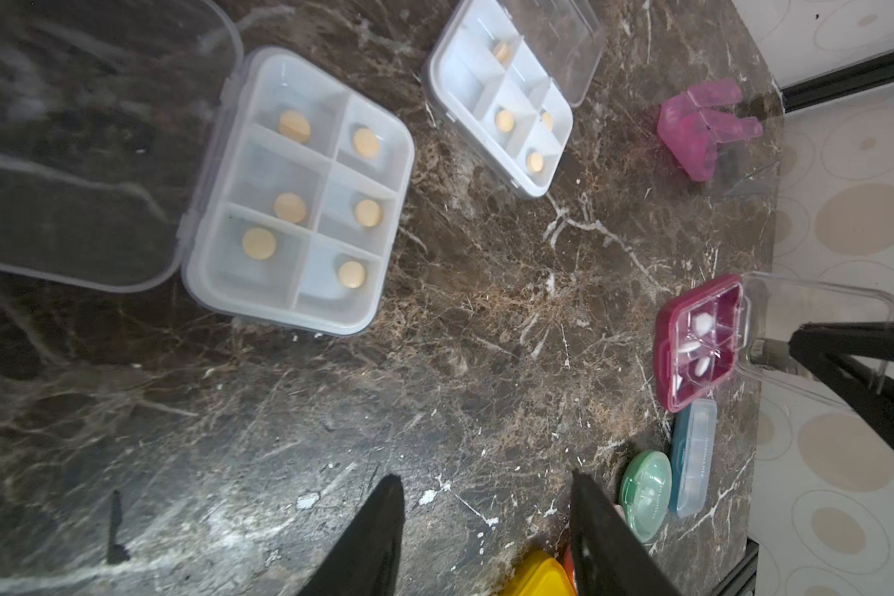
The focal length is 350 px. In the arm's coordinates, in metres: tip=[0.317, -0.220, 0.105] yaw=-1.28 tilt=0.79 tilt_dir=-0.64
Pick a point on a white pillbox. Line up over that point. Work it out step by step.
White pillbox: pixel (296, 195)
Where the gripper would land: (364, 405)
Gap right in the image ≈ -0.030 m
Gap up in the image ≈ 0.089 m
Image right, in the arm's axes = (cos(yaw), sin(yaw)) = (cos(-1.28), sin(-1.28)) = (0.287, -0.958)
Image up, in the arm's axes = (-sin(yaw), cos(yaw)) = (0.958, 0.287)
Move = gap right * image right + gap up * image up = -0.030 * (0.287, -0.958) + 0.089 * (0.958, 0.287) = (0.077, 0.054) m
Goal = tip + move = (0.317, -0.220) + (0.077, 0.054) = (0.394, -0.166) m
Distance to move = sqrt(0.077^2 + 0.054^2) = 0.094 m
Lined up before the move (within 0.02 m)? 0.094 >= 0.02, so no
